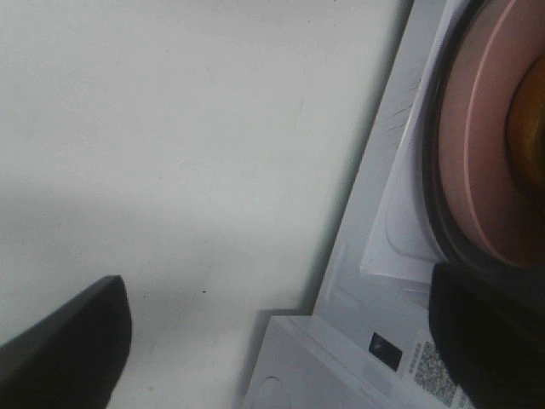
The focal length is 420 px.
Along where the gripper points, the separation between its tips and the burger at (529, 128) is 18.2cm.
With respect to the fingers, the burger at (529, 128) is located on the right.
